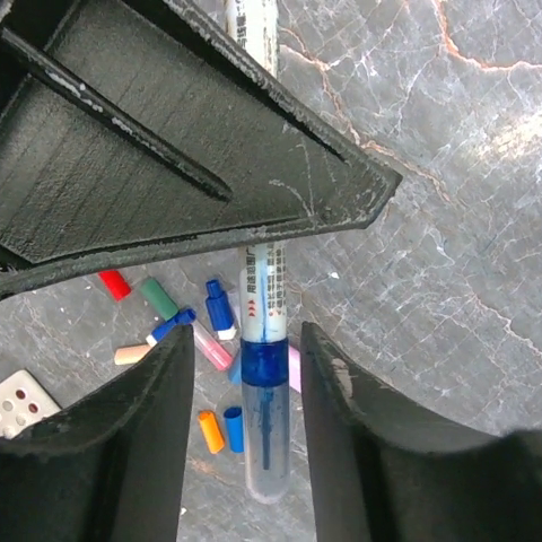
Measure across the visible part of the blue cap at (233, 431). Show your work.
Real size ≈ 3.6 cm
Edges: (232, 406), (235, 452)
Size in the image = √((235 − 232)² + (452 − 406)²) = 46 px
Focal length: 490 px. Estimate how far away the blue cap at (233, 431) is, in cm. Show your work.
Distance from the camera = focal length × real size ÷ size in the image = 490 × 3.6 ÷ 46 = 38.3 cm
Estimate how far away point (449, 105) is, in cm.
26.0
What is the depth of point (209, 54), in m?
0.096
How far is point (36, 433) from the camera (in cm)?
7.2
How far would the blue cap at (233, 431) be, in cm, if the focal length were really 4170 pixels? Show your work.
Distance from the camera = focal length × real size ÷ size in the image = 4170 × 3.6 ÷ 46 = 326.3 cm
